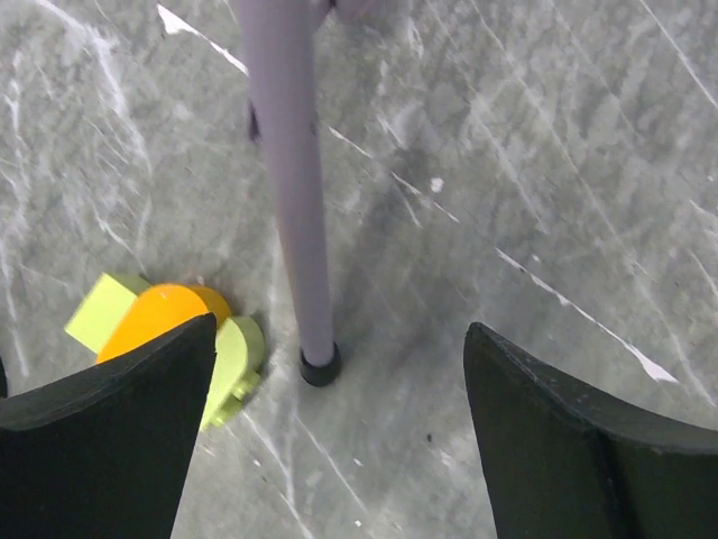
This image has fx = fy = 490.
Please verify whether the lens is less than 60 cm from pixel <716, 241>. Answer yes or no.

Yes

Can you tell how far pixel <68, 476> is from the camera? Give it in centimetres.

7.2 cm

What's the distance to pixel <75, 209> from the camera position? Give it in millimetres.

249 mm

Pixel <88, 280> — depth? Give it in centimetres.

24.6 cm

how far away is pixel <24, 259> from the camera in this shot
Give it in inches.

9.8 in

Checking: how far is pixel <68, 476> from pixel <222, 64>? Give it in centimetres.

22.6 cm

